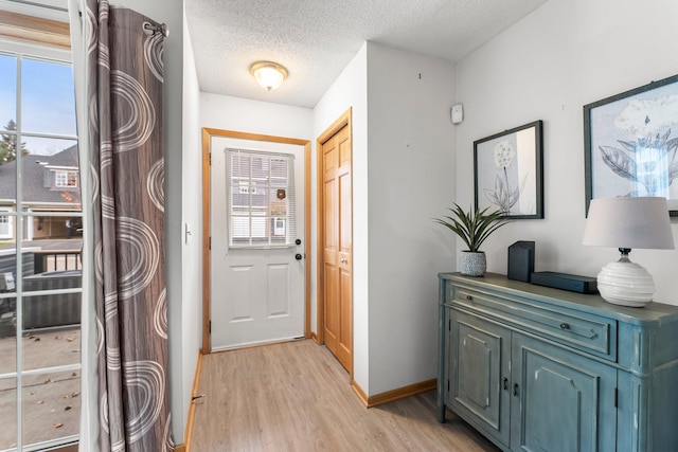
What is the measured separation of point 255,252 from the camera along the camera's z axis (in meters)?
2.95

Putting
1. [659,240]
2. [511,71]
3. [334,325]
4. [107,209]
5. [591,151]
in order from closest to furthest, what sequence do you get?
[659,240] < [107,209] < [591,151] < [511,71] < [334,325]

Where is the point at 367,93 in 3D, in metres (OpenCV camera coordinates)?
(0.19, -0.92, 2.01)

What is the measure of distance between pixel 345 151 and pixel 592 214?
1.70 metres

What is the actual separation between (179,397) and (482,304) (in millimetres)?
1675

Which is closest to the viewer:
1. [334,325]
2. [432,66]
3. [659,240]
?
[659,240]

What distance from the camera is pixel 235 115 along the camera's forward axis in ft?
9.36

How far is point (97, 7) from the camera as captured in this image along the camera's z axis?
1.23 metres

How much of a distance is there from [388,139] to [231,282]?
2002 millimetres

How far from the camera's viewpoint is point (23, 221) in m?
1.24

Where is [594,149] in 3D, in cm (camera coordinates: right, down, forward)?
(128, -38, 146)

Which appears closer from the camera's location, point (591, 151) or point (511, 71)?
point (591, 151)

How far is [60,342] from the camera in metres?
1.38

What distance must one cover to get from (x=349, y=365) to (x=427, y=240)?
3.90 ft

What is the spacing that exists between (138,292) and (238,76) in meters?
1.98

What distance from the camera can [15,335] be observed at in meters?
1.24

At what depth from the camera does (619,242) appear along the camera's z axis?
3.51ft

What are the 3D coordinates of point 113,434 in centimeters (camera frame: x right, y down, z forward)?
(-95, 88, 122)

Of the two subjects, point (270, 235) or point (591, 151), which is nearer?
point (591, 151)

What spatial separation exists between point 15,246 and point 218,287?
1685 mm

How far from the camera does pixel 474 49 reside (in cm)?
215

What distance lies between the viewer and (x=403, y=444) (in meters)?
1.67

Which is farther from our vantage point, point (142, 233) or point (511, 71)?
point (511, 71)
